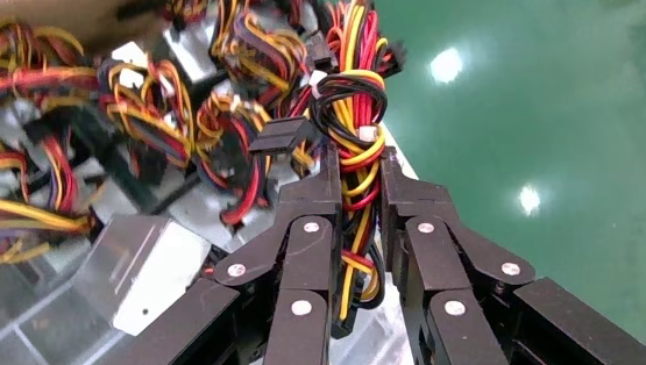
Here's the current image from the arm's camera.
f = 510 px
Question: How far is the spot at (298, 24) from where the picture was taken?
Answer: I'd say 62.7 centimetres.

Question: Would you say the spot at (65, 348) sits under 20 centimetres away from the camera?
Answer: no

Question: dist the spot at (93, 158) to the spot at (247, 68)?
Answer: Roughly 18.4 centimetres.

